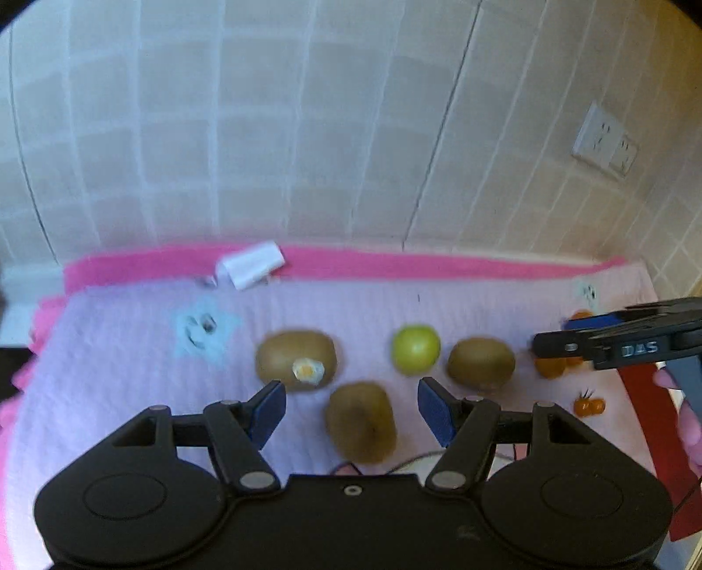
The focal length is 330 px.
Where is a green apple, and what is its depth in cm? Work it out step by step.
Position in the image: (415, 349)
Opposite edges: (390, 350), (441, 350)
Apparent span = 441 - 390 = 51 px
Real span ≈ 4.8 cm
Depth = focal length * real span / apparent span = 330 * 4.8 / 51 = 31.1 cm
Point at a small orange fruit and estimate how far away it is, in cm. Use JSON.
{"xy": [588, 405], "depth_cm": 29.9}
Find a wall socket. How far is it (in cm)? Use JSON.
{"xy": [605, 141], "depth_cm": 31.6}
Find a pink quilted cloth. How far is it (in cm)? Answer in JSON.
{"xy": [109, 350], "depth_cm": 22.1}
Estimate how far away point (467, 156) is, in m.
0.321
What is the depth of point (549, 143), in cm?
31.9
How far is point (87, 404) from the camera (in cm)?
17.6
